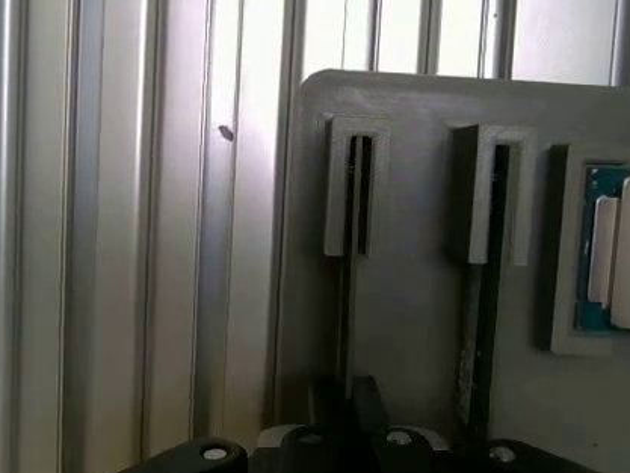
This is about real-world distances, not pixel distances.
pixel <558, 312> to pixel <517, 375> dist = 2.4 cm
dist pixel <138, 331> to pixel <130, 369> = 1.2 cm
range to pixel <130, 369> = 18.0 cm
depth diff pixel <210, 321> - pixel <363, 206> = 3.2 cm
depth of pixel <517, 375> = 17.7 cm
distance camera to pixel <138, 331> = 18.0 cm
3D distance between pixel <35, 160> and pixel <210, 321> = 7.1 cm
